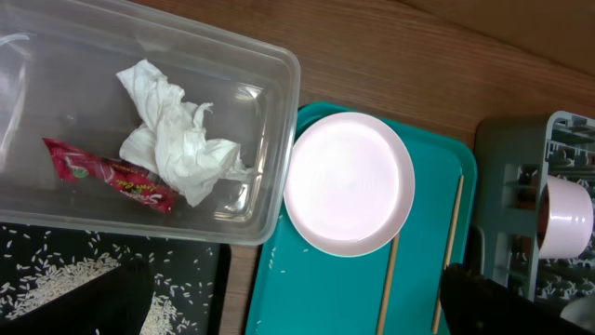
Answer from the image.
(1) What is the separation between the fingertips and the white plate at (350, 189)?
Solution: 0.321 metres.
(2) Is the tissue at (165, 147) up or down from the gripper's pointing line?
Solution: Down.
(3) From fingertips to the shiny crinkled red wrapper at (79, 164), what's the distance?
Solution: 0.303 metres.
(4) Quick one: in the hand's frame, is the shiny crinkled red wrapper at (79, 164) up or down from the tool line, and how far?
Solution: Down: 0.056 metres.
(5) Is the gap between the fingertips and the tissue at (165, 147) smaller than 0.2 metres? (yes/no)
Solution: No.
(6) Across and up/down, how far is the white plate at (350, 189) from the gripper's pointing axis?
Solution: Right: 0.068 metres, down: 0.132 metres.
